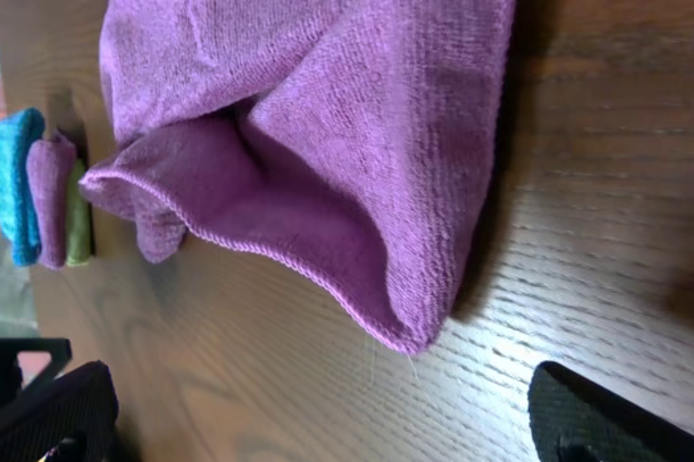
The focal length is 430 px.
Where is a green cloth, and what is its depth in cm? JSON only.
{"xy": [78, 242], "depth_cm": 44.9}
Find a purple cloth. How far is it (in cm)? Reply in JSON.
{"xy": [302, 110], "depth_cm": 14.8}
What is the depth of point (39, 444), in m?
0.07
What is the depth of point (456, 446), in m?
0.15
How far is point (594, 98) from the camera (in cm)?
10.3
